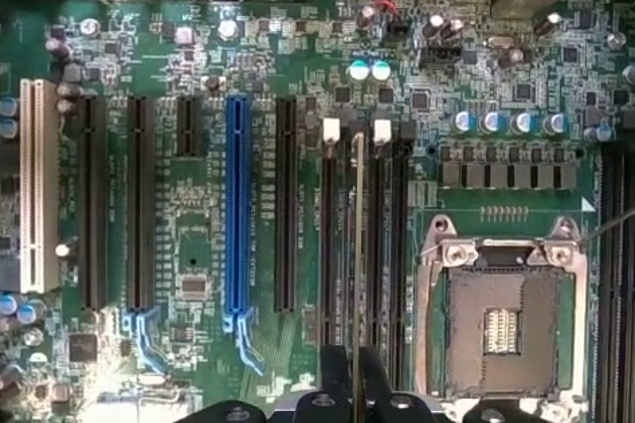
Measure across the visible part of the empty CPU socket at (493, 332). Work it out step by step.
Real span ≈ 4.9 cm
Edges: (449, 331), (557, 335)
Span in the image = √((557 - 449)² + (335 - 331)²) = 108 px
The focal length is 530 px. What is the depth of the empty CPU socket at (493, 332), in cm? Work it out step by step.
Depth = focal length × real span / span in the image = 530 × 4.9 / 108 = 24.0 cm
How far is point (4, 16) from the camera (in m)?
0.222
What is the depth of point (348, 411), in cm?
10.6
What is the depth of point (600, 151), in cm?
23.3
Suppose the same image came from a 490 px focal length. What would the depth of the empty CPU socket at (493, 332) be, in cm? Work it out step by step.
Depth = focal length × real span / span in the image = 490 × 4.9 / 108 = 22.2 cm
